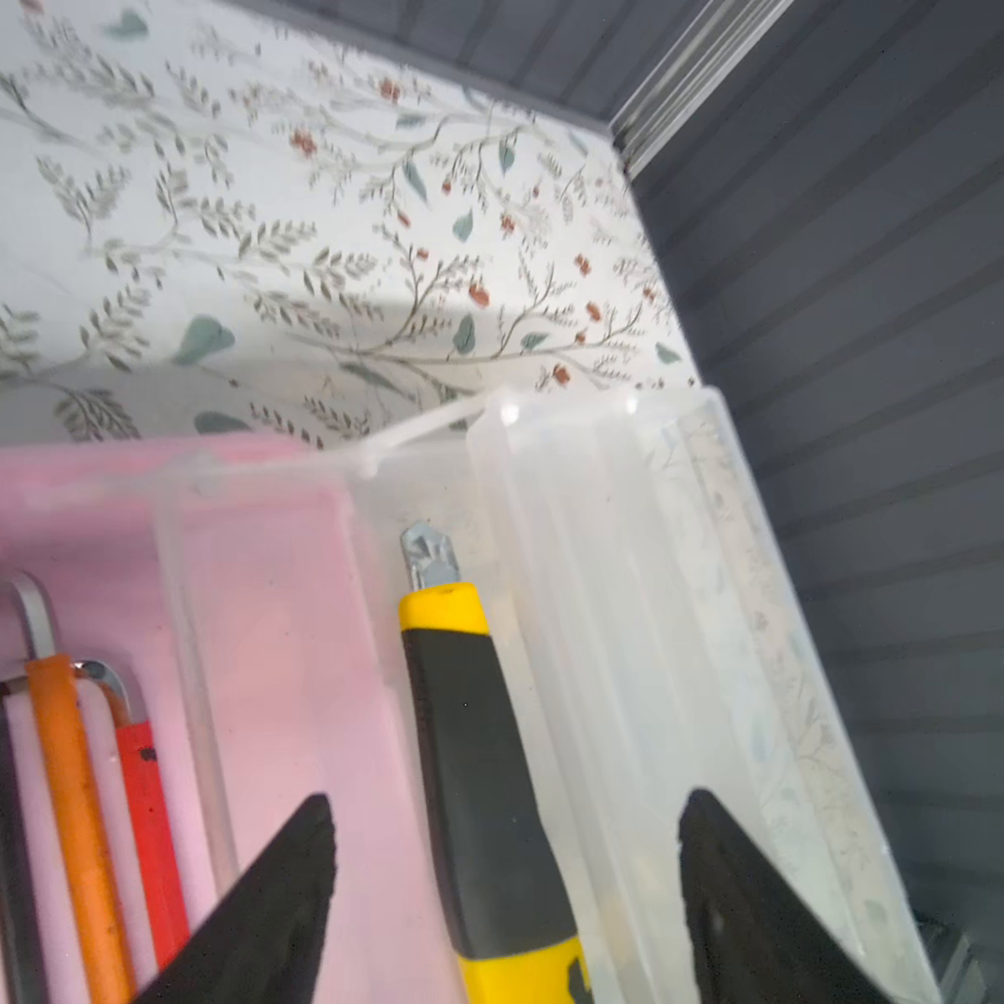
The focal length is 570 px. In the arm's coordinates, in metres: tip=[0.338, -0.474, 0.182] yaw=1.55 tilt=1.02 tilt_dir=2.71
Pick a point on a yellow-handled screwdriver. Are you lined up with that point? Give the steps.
Yellow-handled screwdriver: at (502, 893)
Spot straight below the gripper: (269, 803)
Gap right in the picture ~ 0.048 m
Gap up in the picture ~ -0.021 m
Picture right, in the arm's axes = (cos(yaw), sin(yaw)) = (cos(1.55), sin(1.55)) = (0.021, 1.000)
Picture up, in the arm's axes = (-sin(yaw), cos(yaw)) = (-1.000, 0.021)
Move = gap right * picture right + gap up * picture up = 0.048 * (0.021, 1.000) + (-0.021) * (-1.000, 0.021) = (0.022, 0.048) m
Goal = tip + move = (0.338, -0.474) + (0.022, 0.048) = (0.360, -0.426) m
Distance to move = sqrt(0.022**2 + 0.048**2) = 0.053 m
Lined up (within 0.02 m)? 0.053 >= 0.02, so no
